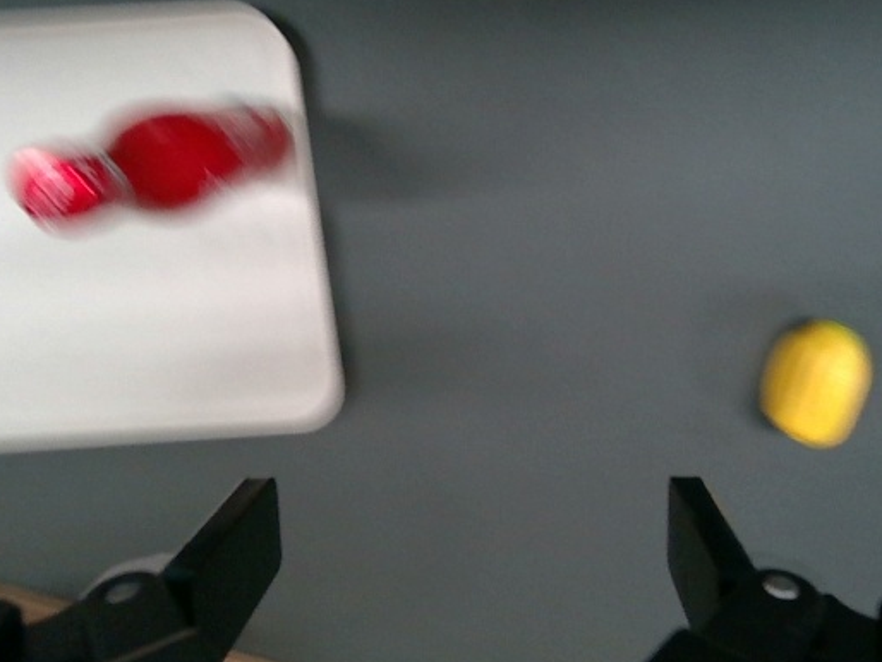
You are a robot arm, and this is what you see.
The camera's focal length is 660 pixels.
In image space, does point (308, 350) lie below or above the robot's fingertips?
above
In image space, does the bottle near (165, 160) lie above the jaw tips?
yes
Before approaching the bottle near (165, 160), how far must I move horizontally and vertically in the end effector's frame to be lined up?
12.7cm to the left / 8.0cm up
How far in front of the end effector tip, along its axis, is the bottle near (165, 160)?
11.8cm
